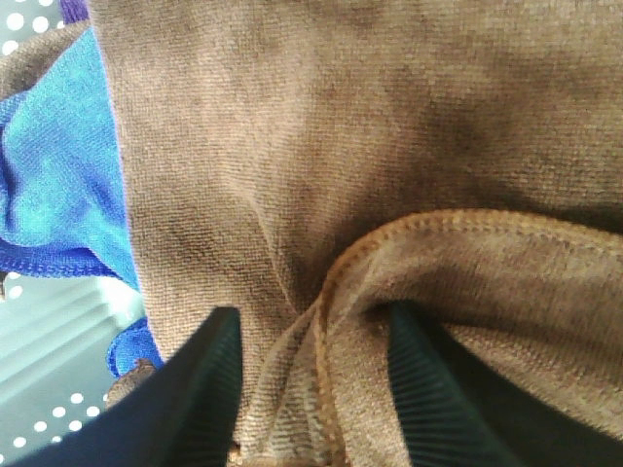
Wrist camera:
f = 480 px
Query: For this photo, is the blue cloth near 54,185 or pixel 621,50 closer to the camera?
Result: pixel 621,50
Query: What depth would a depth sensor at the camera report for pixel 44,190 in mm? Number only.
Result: 179
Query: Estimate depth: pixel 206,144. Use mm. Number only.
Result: 158
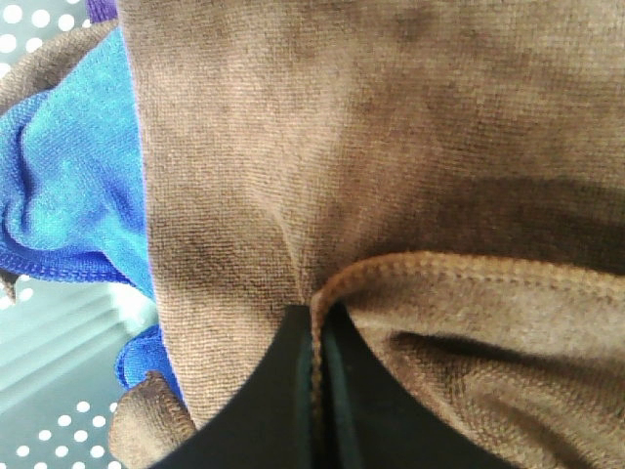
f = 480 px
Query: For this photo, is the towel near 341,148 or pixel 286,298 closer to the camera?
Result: towel near 341,148
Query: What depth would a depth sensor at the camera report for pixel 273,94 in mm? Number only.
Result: 140
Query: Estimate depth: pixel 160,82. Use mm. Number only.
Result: 153
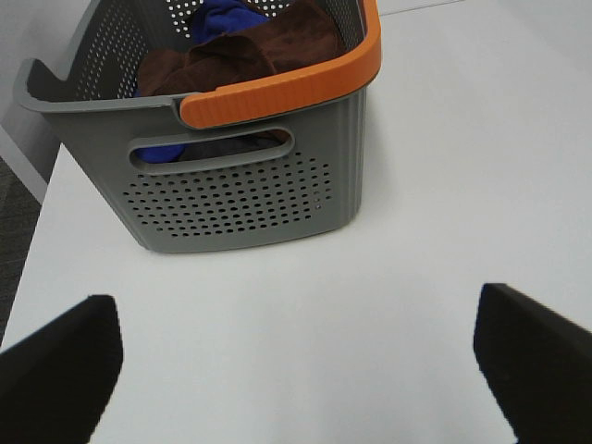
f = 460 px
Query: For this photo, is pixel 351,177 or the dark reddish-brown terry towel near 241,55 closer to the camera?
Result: pixel 351,177
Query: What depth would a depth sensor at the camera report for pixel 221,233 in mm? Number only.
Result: 415
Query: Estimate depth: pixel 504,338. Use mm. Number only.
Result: 107
